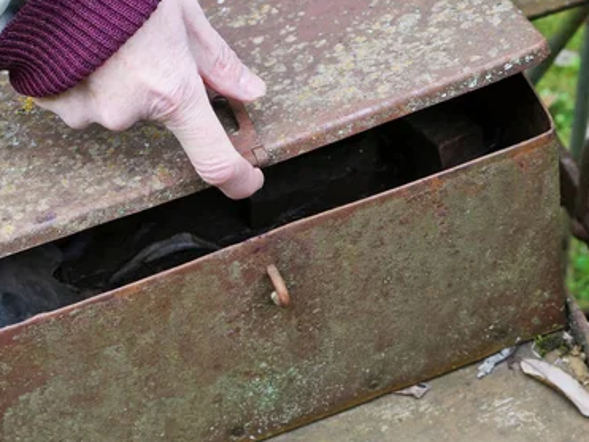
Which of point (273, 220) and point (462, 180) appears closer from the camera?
point (462, 180)

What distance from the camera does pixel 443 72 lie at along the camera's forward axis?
5.00 feet

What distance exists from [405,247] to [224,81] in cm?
34

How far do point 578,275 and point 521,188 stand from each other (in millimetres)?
1576

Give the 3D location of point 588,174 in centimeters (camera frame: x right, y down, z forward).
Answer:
(51, -8, 199)

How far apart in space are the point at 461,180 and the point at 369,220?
136mm

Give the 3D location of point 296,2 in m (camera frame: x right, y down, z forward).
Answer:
(0.00, -0.33, 1.70)

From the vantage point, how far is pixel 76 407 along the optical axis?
1.52m

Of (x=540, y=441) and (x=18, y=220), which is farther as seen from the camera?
(x=540, y=441)

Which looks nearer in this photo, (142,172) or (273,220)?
(142,172)

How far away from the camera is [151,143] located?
1.52 metres

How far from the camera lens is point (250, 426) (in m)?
1.70

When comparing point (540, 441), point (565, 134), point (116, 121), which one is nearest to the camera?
point (116, 121)

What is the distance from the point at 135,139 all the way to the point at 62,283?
1.01ft

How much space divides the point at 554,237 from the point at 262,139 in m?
0.49

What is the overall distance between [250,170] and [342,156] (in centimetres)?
44

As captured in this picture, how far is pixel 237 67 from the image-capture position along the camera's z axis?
1464 millimetres

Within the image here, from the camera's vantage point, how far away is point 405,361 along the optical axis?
173 cm

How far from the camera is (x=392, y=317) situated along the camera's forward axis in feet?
5.45

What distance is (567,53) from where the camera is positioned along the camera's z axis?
3.69 m

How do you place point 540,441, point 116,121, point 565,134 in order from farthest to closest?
point 565,134 → point 540,441 → point 116,121

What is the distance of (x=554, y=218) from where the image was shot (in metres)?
1.66

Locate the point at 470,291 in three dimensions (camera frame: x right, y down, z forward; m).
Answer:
(0.26, 0.10, 1.69)
